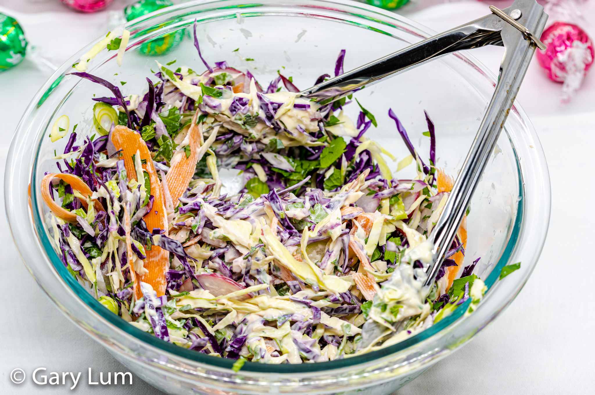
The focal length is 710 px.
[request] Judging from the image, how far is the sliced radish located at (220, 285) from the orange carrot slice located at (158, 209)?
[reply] 5.0 centimeters
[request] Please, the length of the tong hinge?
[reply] 3.2 centimeters
